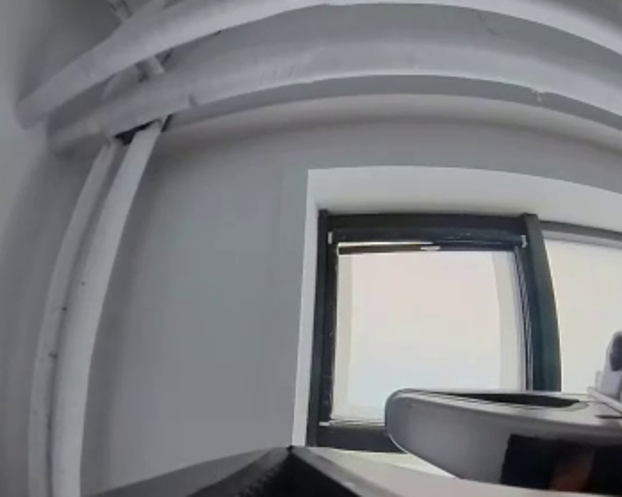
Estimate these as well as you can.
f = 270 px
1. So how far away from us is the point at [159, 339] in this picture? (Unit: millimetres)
approx. 760 millimetres
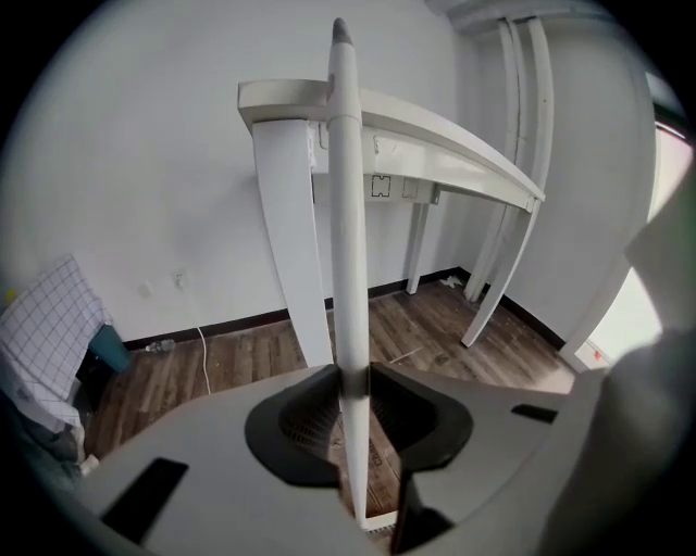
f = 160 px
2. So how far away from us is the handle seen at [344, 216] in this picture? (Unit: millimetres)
approx. 90 millimetres
